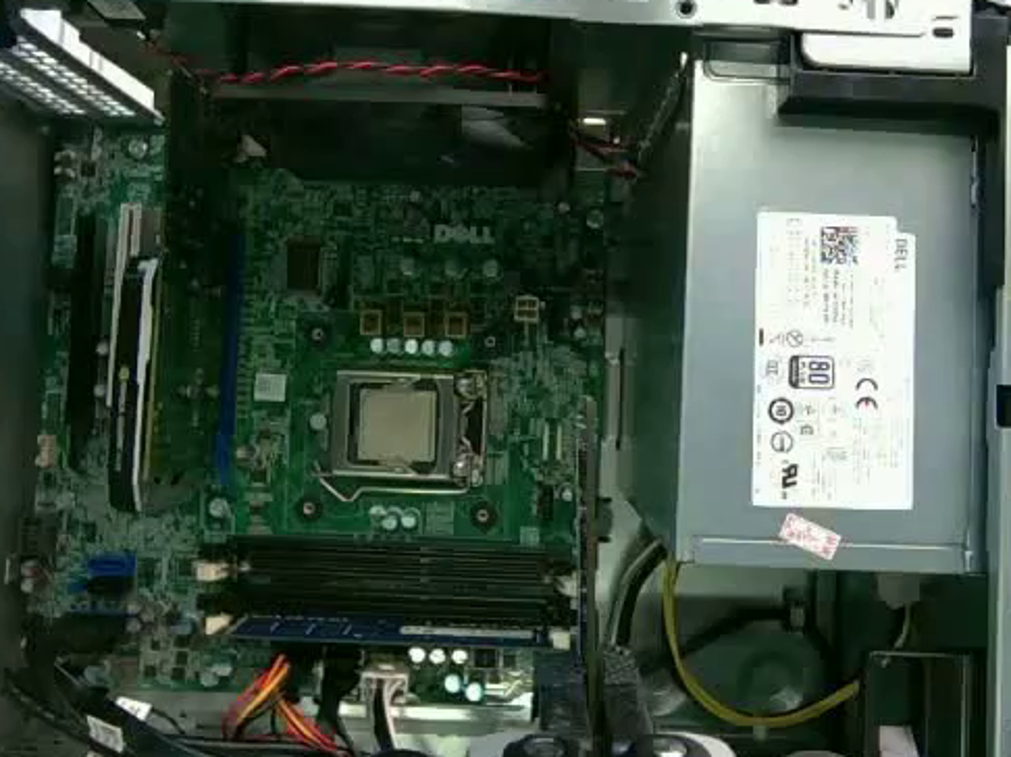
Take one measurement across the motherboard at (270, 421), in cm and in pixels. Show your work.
Physical size ≈ 23.8 cm
Edge pixels: (43, 396), (591, 457)
Size in pixels = √((591 - 43)² + (457 - 396)²) = 551 px
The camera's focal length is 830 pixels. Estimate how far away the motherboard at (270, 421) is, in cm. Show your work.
Depth = focal length · physical size / size in pixels = 830 · 23.8 / 551 = 35.9 cm
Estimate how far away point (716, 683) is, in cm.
36.2
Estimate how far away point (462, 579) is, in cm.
34.8
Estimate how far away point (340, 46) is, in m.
0.220
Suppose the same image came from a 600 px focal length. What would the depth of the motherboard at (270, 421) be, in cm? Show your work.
Depth = focal length · physical size / size in pixels = 600 · 23.8 / 551 = 25.9 cm
